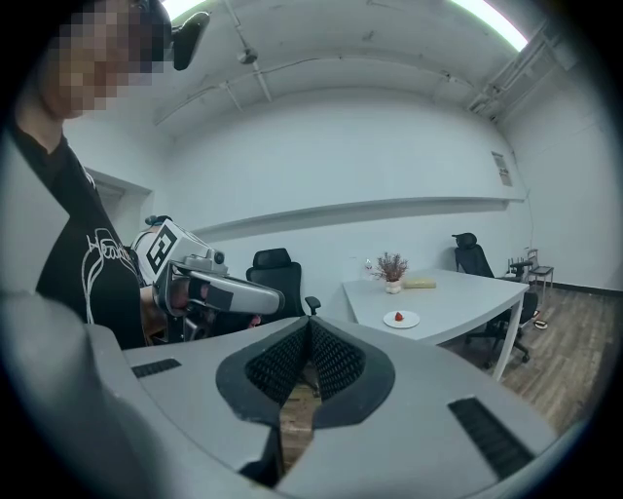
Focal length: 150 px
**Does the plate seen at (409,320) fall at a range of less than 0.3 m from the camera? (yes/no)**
No

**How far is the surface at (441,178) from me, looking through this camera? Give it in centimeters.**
118.6

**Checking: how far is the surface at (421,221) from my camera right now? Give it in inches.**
53.1

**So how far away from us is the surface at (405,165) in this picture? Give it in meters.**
1.226

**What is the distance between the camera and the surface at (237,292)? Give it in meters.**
0.138

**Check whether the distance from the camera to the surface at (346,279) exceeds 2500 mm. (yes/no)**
No

